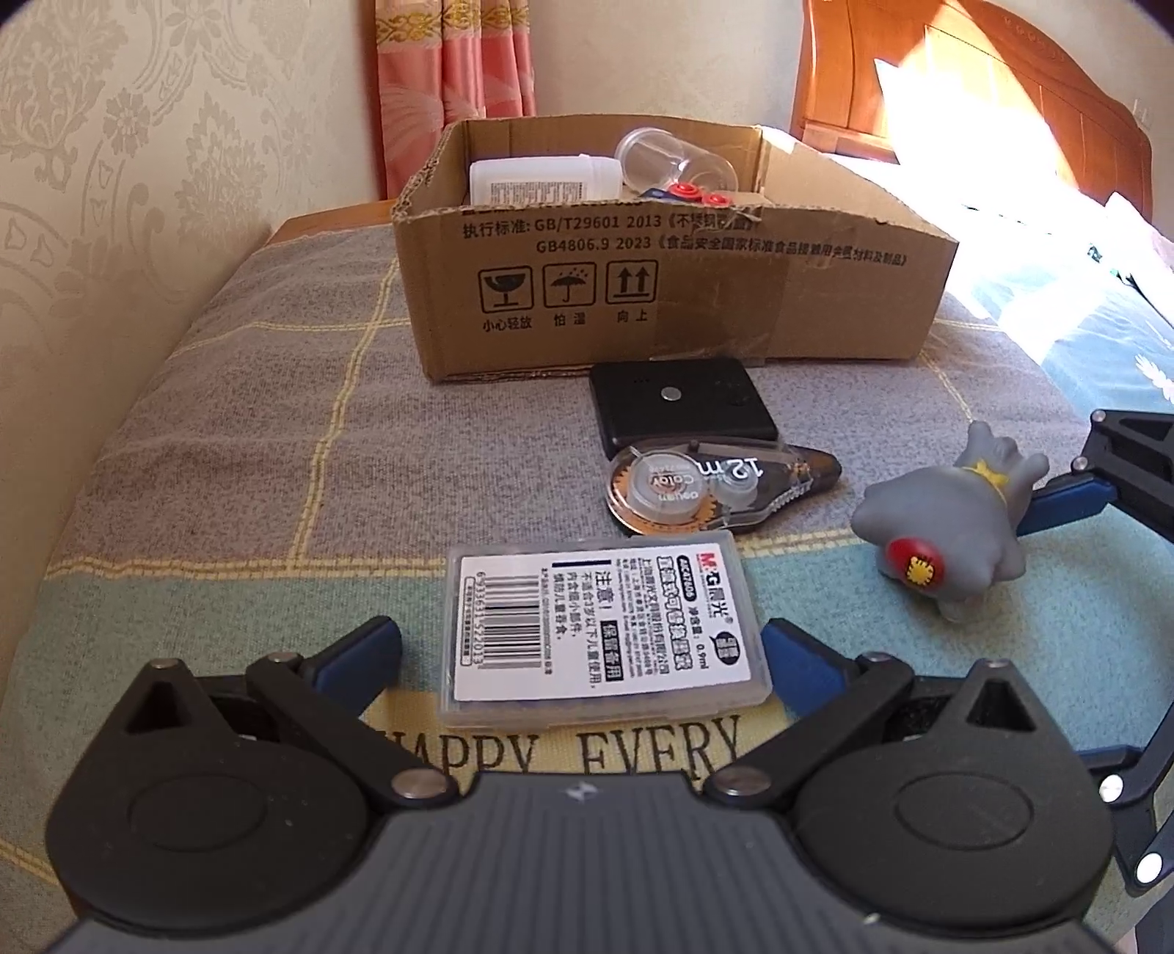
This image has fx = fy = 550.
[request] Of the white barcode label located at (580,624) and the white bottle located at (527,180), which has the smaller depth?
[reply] the white barcode label
